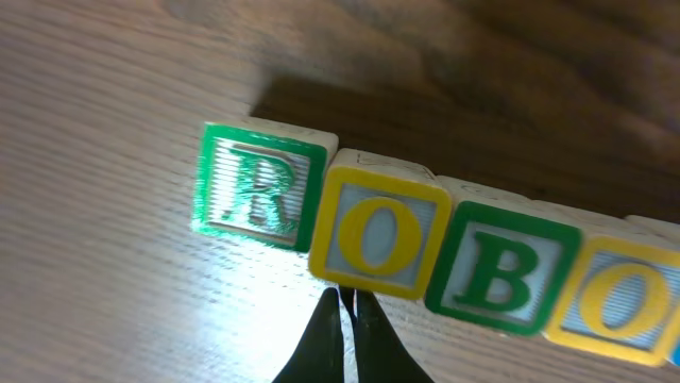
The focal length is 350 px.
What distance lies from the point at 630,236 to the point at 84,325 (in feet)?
0.583

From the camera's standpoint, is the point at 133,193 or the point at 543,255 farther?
the point at 133,193

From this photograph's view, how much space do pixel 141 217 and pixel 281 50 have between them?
0.073 m

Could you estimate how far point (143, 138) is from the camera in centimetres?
11.2

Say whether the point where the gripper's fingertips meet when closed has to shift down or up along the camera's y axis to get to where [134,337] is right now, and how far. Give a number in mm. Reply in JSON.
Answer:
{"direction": "down", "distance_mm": 21}

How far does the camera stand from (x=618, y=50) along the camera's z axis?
95mm

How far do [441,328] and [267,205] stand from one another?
7.9 cm

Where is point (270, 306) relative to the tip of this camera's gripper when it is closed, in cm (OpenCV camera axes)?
(-2.3, 0.7, 2.8)

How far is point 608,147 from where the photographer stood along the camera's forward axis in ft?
0.332

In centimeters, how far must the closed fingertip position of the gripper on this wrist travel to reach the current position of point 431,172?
5.0

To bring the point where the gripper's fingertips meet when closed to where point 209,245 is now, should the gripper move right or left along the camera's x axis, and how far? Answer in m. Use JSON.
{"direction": "left", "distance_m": 0.043}

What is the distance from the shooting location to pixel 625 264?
77 mm

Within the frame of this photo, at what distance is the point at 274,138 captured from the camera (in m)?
0.077

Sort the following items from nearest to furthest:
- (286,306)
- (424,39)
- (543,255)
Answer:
(543,255) → (424,39) → (286,306)

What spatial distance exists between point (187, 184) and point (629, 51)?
137 millimetres

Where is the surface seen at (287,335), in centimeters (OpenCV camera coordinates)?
(-1.8, 5.3, 12.5)

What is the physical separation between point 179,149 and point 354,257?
0.070 meters

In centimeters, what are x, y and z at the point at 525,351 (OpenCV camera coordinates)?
(6.5, 5.6, 11.9)

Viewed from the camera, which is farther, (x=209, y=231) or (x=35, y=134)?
(x=35, y=134)

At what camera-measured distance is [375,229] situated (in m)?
0.079

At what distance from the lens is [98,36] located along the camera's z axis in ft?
0.345

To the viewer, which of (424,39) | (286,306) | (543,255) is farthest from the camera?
(286,306)

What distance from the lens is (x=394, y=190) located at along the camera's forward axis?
7.6cm

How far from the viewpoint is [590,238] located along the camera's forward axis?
3.00 inches

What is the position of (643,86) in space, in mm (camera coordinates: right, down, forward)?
(87, -29, 97)

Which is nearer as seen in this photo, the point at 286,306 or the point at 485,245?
the point at 485,245

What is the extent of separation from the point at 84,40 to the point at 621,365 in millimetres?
205
